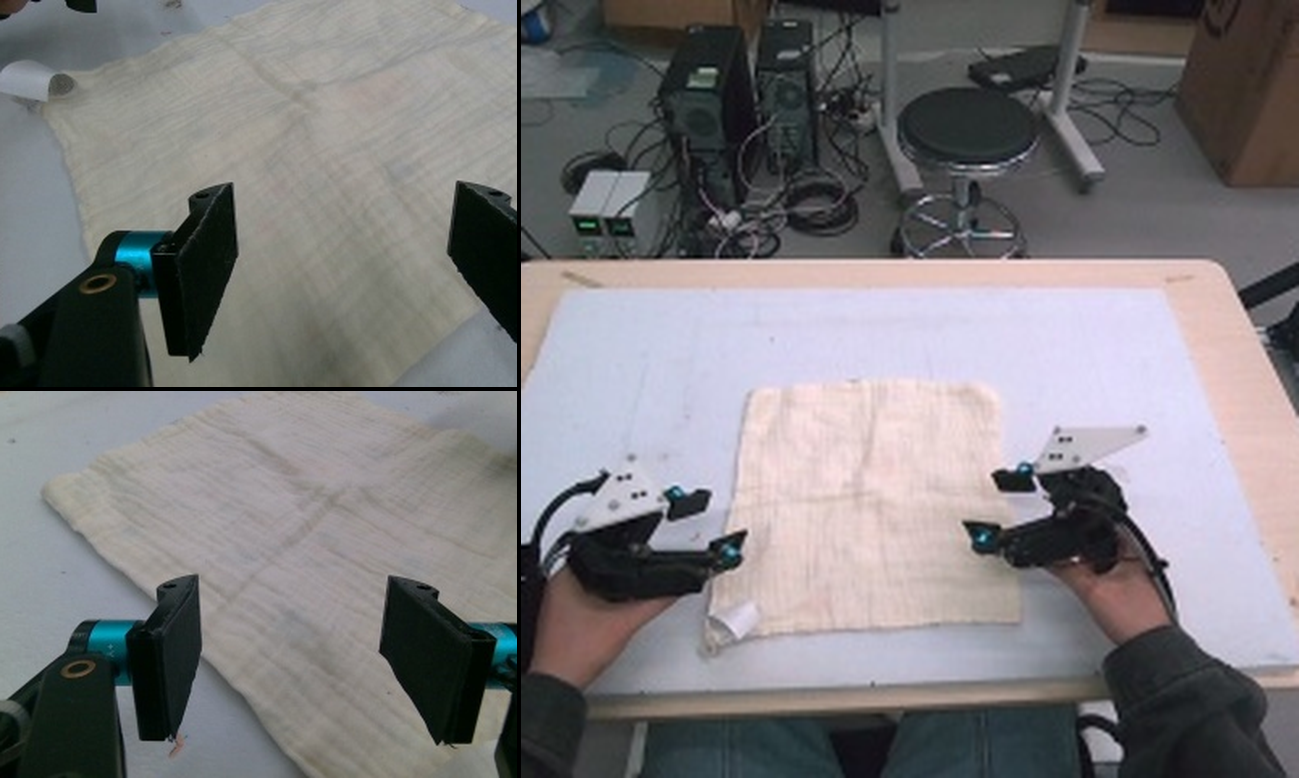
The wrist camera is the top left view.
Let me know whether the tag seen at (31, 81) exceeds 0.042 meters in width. No.
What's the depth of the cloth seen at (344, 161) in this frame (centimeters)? The z-distance from the camera to the cloth seen at (344, 161) is 18.7 centimeters.
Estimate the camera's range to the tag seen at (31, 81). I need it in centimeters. The depth of the tag seen at (31, 81) is 22.9 centimeters.
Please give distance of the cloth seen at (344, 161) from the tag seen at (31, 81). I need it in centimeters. The estimated distance from the tag seen at (31, 81) to the cloth seen at (344, 161) is 21.3 centimeters.
